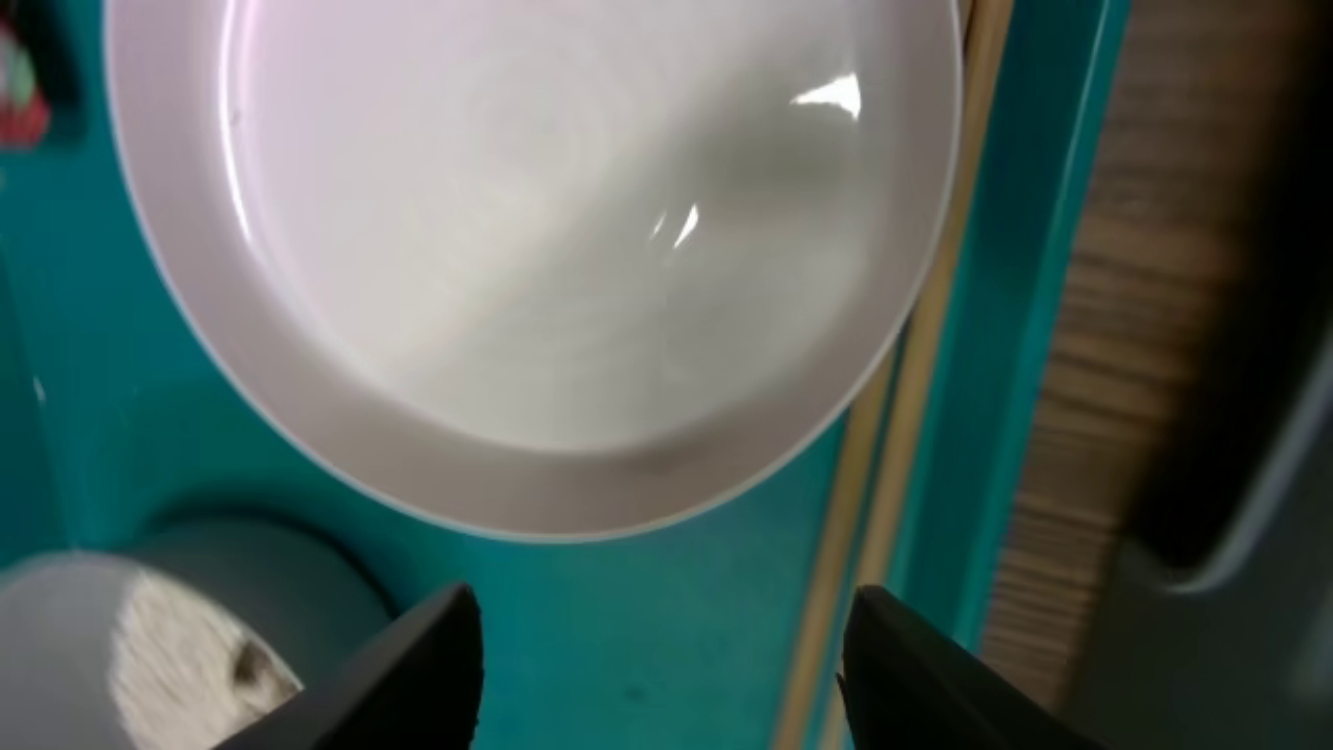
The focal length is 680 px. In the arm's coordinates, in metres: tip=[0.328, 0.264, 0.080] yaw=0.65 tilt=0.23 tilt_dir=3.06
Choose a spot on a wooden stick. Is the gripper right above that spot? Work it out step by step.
Wooden stick: pixel (984, 59)
Going straight down, the gripper lands at: (715, 431)
Gap right in the picture ≈ 0.052 m
Gap up in the picture ≈ 0.083 m
Picture right, in the arm's axes = (cos(yaw), sin(yaw)) = (cos(0.65), sin(0.65)) = (0.796, 0.605)
Picture up, in the arm's axes = (-sin(yaw), cos(yaw)) = (-0.605, 0.796)
Move = gap right * picture right + gap up * picture up = 0.052 * (0.796, 0.605) + 0.083 * (-0.605, 0.796) = (-0.009, 0.098) m
Goal = tip + move = (0.328, 0.264) + (-0.009, 0.098) = (0.319, 0.362) m
Length of the move = sqrt((-0.009)^2 + 0.098^2) = 0.098 m
Lined up (within 0.02 m)? 0.098 >= 0.02, so no
